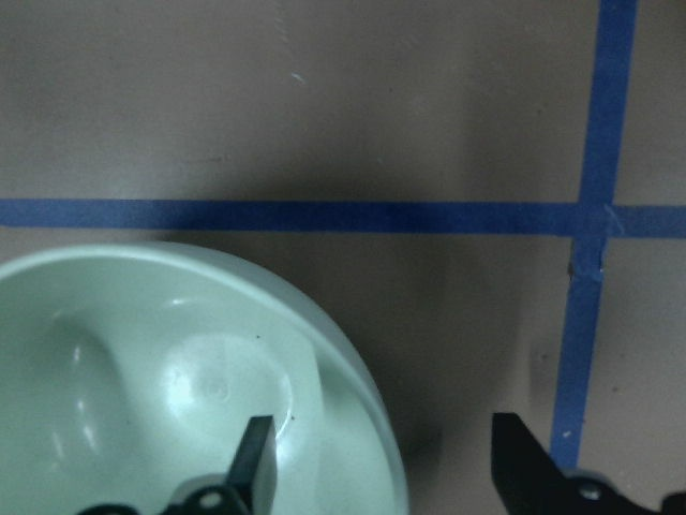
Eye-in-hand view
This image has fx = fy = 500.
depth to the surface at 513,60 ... 14.2 cm
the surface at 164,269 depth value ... 15.2 cm
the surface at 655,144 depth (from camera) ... 14.3 cm
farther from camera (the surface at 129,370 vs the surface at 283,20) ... the surface at 129,370
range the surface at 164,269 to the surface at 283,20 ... 8.2 cm
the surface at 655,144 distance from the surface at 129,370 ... 18.5 cm
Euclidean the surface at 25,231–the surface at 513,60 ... 17.0 cm
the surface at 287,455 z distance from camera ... 17.7 cm
